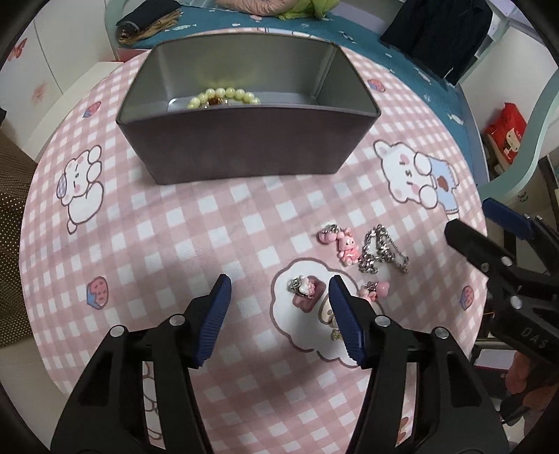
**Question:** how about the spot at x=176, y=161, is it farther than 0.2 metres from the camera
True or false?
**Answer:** false

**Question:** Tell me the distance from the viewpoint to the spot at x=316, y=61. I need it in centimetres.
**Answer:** Close to 14.3 centimetres.

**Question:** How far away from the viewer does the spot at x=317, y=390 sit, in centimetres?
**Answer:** Roughly 11.3 centimetres.

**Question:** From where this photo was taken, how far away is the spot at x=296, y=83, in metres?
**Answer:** I'd estimate 0.169 metres.

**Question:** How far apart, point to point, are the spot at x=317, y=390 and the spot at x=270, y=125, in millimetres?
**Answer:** Roughly 168 millimetres in a straight line.

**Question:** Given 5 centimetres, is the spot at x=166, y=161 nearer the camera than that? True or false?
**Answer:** false

